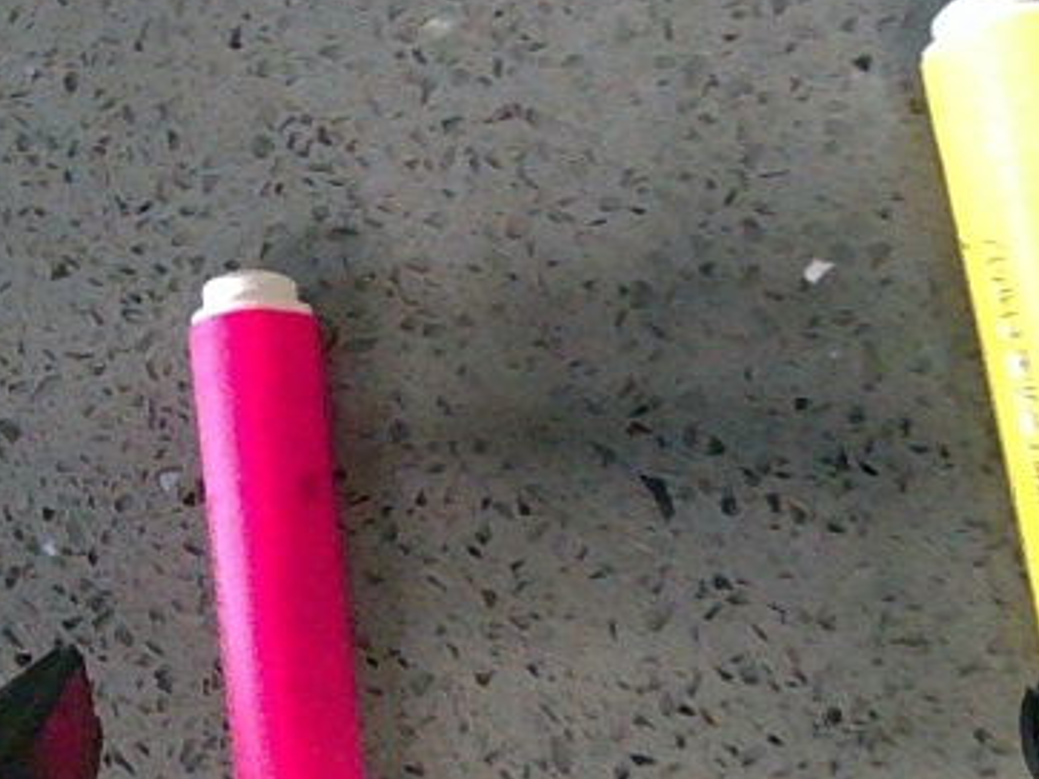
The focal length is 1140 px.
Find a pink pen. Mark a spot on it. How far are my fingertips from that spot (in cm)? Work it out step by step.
Where the fingertips would meet: at (538, 688), depth ≈ 10.0 cm
Pink pen: at (259, 388), depth ≈ 13.4 cm
Forward = object depth − fingertip depth = 13.4 − 10.0 = 3.4 cm
Right of the fingertips ≈ -3.0 cm
Down from the fingertips ≈ -2.8 cm
Straight-line distance = √(forward² + right² + down²) = √(3.4² + (-3.0)² + (-2.8)²) = 5.3 cm
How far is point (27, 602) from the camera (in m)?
0.149
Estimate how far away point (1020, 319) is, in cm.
12.3
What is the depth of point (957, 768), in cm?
12.9
